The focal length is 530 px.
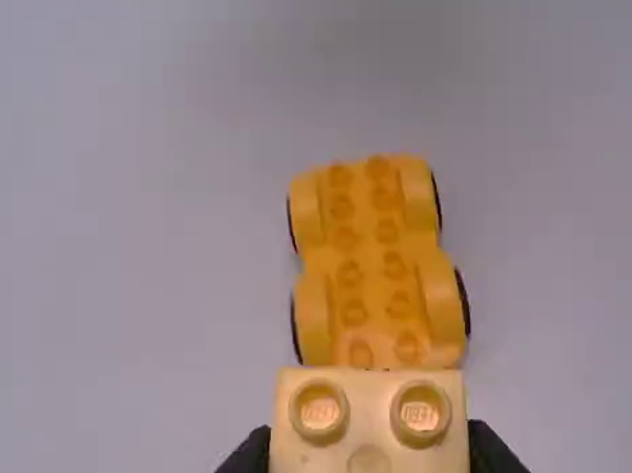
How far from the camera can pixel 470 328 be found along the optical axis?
0.183m

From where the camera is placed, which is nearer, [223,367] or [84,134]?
[223,367]

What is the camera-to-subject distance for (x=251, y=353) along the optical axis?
206 mm

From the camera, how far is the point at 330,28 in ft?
1.034

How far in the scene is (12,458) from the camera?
200 millimetres

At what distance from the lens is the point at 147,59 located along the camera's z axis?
1.075 feet

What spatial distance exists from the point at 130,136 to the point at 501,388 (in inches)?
8.87

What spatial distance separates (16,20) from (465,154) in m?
0.320

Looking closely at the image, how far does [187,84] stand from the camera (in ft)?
1.012

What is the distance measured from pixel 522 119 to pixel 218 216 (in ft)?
0.499

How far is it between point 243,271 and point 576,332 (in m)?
0.136

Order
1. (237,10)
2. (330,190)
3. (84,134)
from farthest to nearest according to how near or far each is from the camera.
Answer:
(237,10) > (84,134) > (330,190)

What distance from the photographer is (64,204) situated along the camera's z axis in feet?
0.888

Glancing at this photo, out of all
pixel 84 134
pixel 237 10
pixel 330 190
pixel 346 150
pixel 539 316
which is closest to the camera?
pixel 539 316

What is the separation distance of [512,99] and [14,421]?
26.0cm

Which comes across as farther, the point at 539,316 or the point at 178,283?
the point at 178,283

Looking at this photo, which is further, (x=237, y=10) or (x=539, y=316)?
(x=237, y=10)

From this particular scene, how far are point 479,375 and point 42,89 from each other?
0.296m

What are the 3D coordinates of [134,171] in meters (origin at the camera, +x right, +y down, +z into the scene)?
(-0.091, -0.032, 0.276)

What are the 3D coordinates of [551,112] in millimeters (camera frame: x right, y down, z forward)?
(115, -61, 249)

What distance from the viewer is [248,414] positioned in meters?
0.192

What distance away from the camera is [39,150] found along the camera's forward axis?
298 mm

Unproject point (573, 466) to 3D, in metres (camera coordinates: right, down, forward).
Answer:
(0.084, 0.075, 0.160)
